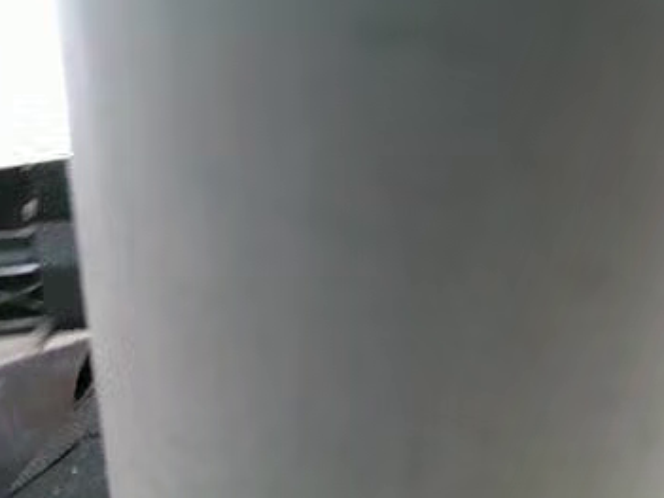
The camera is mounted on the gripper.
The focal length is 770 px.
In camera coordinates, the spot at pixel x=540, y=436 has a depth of 47 millimetres.
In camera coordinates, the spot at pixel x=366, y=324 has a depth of 45 millimetres.
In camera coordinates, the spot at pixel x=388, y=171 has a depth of 41 millimetres.
